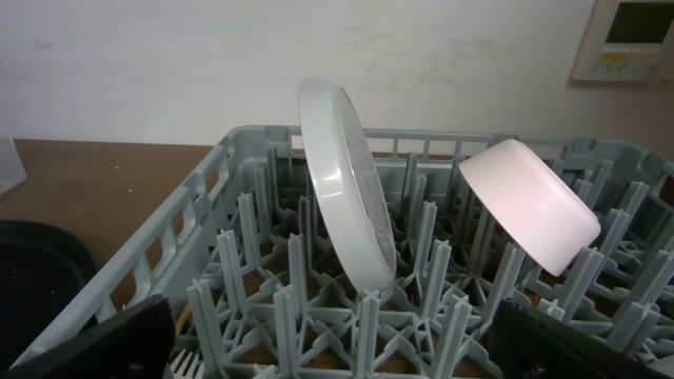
Tell me which of the round white plate and the pale pink bowl sits nearer to the lens. From the camera's viewpoint, the closer of the round white plate and the pale pink bowl is the round white plate.
Determine the length of the pale pink bowl. The real-world length of the pale pink bowl comes to approximately 101 mm.
